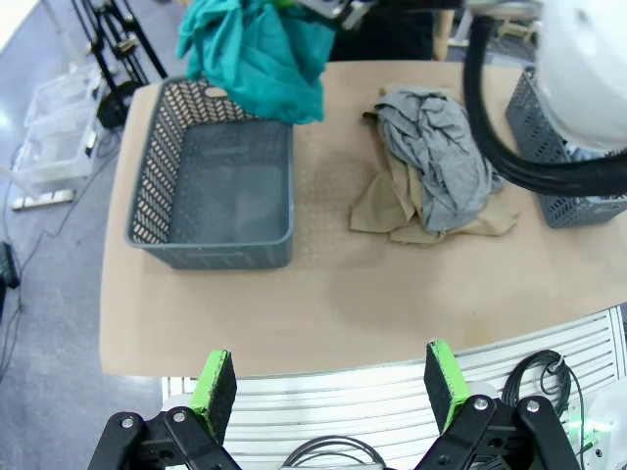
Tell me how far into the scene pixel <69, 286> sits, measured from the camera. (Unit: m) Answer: 1.397
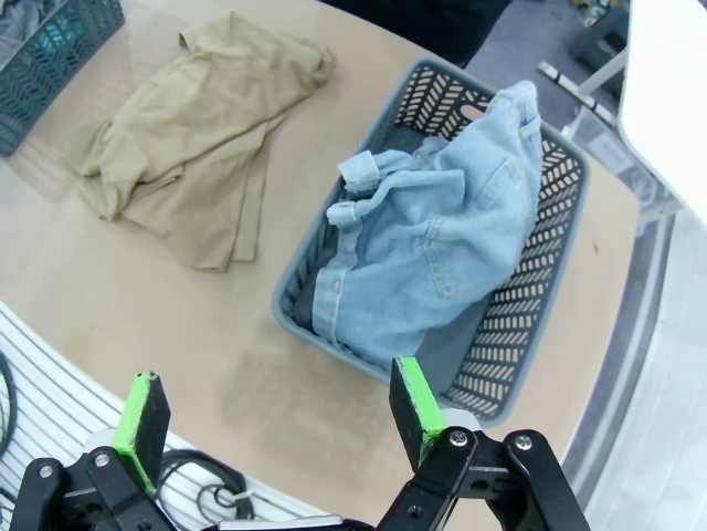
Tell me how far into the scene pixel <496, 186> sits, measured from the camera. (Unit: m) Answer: 0.312
